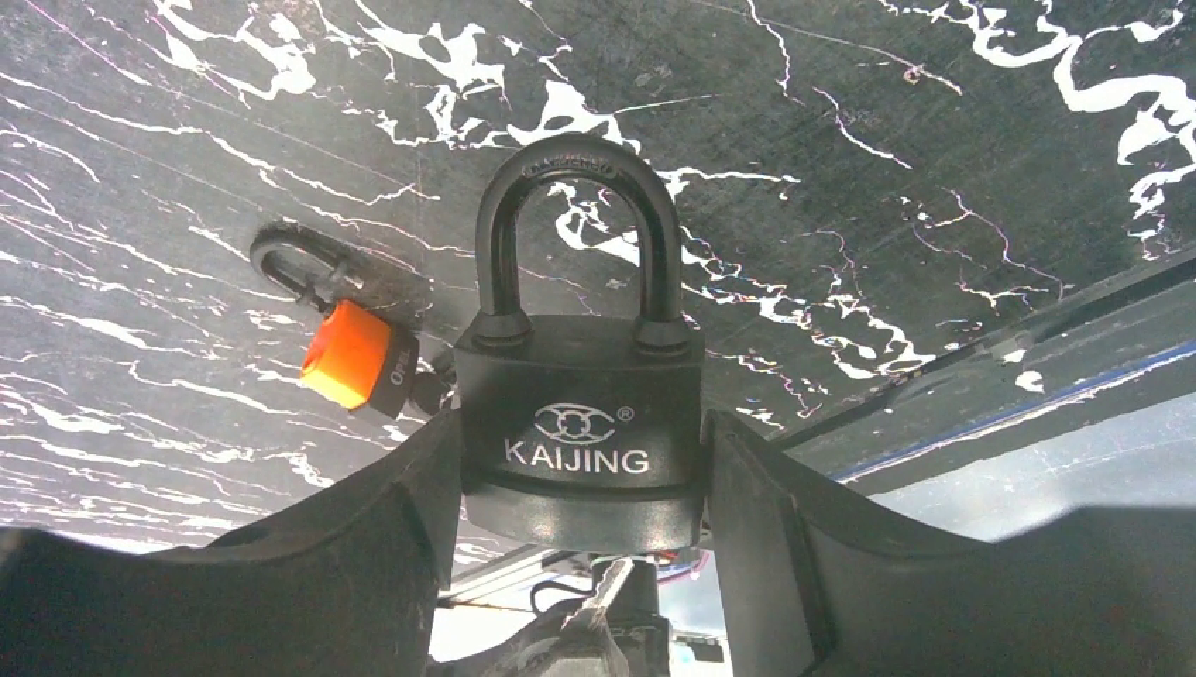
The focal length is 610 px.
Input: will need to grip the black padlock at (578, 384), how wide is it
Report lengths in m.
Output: Close to 0.05 m.
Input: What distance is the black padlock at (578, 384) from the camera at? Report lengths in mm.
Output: It's 126 mm away.
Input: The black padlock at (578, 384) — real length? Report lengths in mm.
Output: It's 88 mm long.
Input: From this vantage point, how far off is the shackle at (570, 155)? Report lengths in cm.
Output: Close to 11 cm.
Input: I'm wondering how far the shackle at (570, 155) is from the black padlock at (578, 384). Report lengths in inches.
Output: Somewhere around 2 in.
